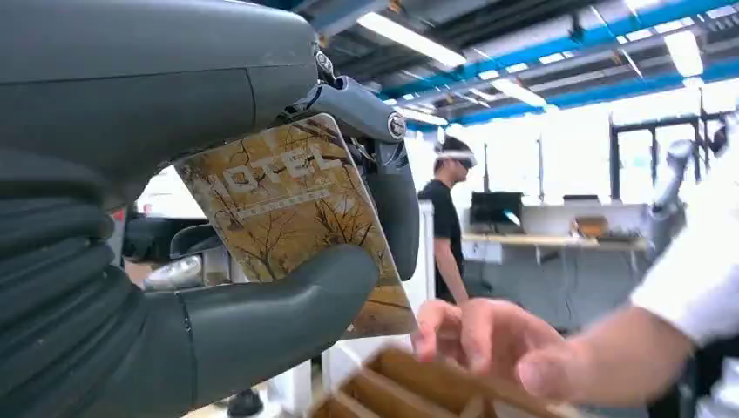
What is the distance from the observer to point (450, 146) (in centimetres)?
192.9

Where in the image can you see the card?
[297, 219]

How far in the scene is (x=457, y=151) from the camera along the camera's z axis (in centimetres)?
191.5
